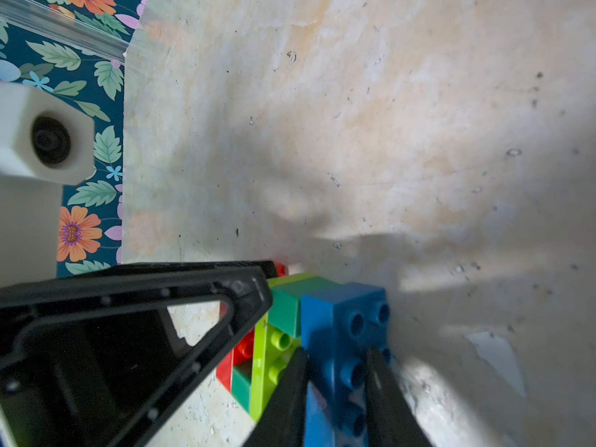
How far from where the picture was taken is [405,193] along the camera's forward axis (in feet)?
0.322

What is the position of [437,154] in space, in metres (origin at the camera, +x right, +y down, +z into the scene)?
(0.053, -0.025, 0.088)

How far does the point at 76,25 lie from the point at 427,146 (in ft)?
2.447

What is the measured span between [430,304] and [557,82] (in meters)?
0.077

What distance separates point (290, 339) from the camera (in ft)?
0.388

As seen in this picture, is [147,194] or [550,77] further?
[147,194]

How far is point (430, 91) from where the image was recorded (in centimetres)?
9.0

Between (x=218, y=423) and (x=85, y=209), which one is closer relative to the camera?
(x=218, y=423)

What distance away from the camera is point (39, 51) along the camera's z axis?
0.552 meters

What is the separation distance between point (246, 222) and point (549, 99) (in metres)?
0.172

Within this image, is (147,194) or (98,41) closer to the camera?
(147,194)

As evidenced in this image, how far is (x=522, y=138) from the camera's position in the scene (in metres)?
0.069

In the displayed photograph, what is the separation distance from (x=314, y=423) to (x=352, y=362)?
0.025 m

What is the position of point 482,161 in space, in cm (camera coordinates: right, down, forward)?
(6.3, -2.0, 7.8)

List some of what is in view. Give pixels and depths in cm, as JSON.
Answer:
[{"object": "dark-green brick", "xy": [287, 309], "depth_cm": 10.5}]

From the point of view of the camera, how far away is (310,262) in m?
0.140

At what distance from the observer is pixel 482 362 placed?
7.9 centimetres

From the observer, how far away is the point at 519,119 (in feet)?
0.229
